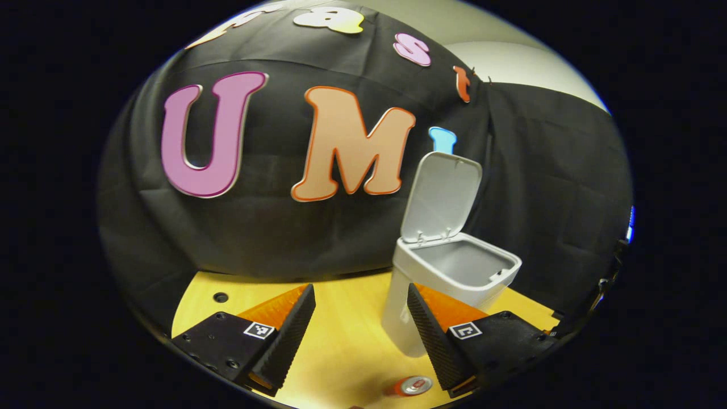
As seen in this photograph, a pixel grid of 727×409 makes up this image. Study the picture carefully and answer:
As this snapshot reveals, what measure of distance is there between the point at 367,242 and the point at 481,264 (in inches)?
12.67

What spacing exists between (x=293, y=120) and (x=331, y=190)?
0.210m

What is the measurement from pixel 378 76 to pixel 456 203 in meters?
0.432

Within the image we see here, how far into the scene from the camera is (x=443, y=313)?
0.296 ft

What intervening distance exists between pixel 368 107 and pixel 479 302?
50.1cm

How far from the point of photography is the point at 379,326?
376 mm

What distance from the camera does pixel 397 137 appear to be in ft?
1.520

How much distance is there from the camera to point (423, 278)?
0.736 feet

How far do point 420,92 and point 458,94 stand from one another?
240mm

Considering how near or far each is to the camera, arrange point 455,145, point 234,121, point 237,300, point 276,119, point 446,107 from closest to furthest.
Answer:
point 234,121
point 276,119
point 237,300
point 446,107
point 455,145

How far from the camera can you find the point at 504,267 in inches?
9.95

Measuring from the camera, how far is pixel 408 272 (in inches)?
10.25

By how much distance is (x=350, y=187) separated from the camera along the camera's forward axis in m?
0.454

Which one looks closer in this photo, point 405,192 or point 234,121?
point 234,121

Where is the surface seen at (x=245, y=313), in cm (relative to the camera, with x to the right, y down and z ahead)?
(-7.4, 7.4, 7.8)

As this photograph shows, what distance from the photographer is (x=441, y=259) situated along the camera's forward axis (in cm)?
35.0

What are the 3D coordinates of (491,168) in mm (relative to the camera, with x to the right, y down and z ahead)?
(603, -219, 689)

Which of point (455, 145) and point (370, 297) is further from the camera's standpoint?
point (455, 145)

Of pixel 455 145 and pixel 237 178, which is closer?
pixel 237 178

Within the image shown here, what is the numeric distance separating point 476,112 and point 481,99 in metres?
0.132

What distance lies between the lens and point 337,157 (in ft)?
1.334

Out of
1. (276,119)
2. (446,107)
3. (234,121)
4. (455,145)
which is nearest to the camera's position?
(234,121)

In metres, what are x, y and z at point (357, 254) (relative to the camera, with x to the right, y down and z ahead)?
(-0.018, 0.151, 0.529)
